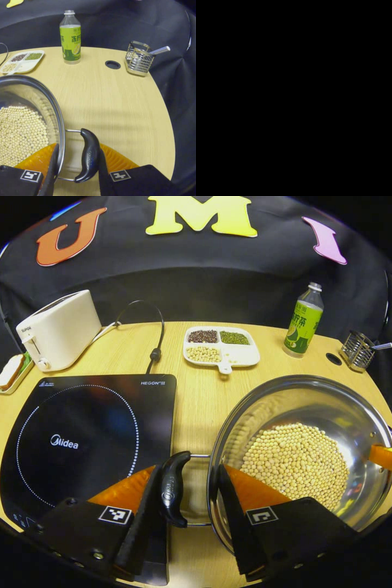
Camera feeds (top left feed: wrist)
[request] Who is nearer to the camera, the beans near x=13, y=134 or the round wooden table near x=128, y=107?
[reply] the beans
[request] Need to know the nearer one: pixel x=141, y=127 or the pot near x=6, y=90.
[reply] the pot near x=6, y=90
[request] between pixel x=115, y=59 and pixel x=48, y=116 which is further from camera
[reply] pixel x=115, y=59
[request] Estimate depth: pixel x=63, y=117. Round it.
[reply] around 9 inches
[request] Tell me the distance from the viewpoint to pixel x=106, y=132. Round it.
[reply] around 8 inches
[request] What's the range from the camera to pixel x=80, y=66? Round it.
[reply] around 14 inches
